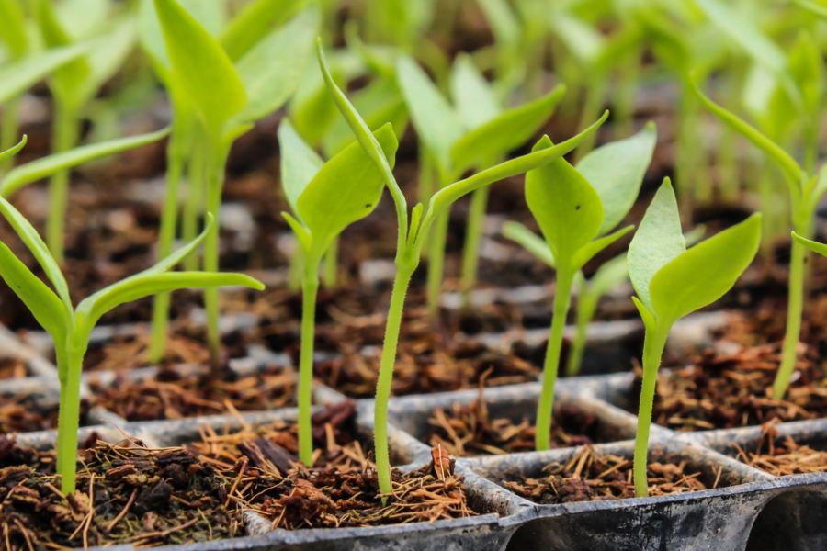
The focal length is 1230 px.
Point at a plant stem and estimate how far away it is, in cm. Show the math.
Pixel: (167, 238)
Edges: (154, 361), (178, 124)
Apparent span = sqrt((178 - 154)^2 + (361 - 124)^2) = 238 px
Physical span ≈ 6.0 cm
Depth = focal length * physical span / apparent span = 1230 * 6.0 / 238 = 31.0 cm
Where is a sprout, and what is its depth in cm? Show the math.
Pixel: (677, 288)
Edges: (636, 492), (669, 181)
Apparent span = sqrt((669 - 636)^2 + (492 - 181)^2) = 313 px
Physical span ≈ 5.5 cm
Depth = focal length * physical span / apparent span = 1230 * 5.5 / 313 = 21.6 cm
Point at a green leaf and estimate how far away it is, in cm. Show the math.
Pixel: (152, 288)
Edges: (77, 307), (261, 283)
Apparent span = sqrt((261 - 77)^2 + (307 - 283)^2) = 186 px
Physical span ≈ 3.2 cm
Depth = focal length * physical span / apparent span = 1230 * 3.2 / 186 = 21.2 cm
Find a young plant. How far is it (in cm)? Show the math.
Pixel: (416, 243)
Edges: (379, 489), (442, 188)
Apparent span = sqrt((442 - 379)^2 + (489 - 188)^2) = 308 px
Physical span ≈ 5.3 cm
Depth = focal length * physical span / apparent span = 1230 * 5.3 / 308 = 21.2 cm
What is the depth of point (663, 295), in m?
0.213
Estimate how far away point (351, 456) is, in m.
0.262
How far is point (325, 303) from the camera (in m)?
0.369
